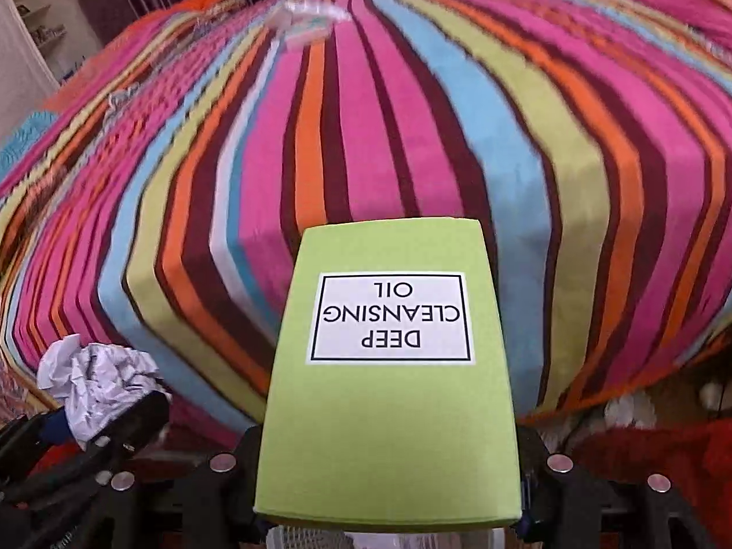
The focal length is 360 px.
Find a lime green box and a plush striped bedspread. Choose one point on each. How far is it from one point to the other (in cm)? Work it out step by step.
Lime green box: pixel (391, 423), depth ≈ 7.0 cm
Plush striped bedspread: pixel (648, 182), depth ≈ 14.2 cm
Difference in the image plane ≈ 16.1 cm
Depth difference = 14.2 - 7.0 = 7.2 cm
Straight-line distance = √(difference in the image plane² + depth difference²) = √(16.1² + 7.2²) = 17.6 cm
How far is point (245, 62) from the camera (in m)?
0.346
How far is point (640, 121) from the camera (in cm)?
15.0
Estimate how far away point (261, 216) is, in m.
0.174
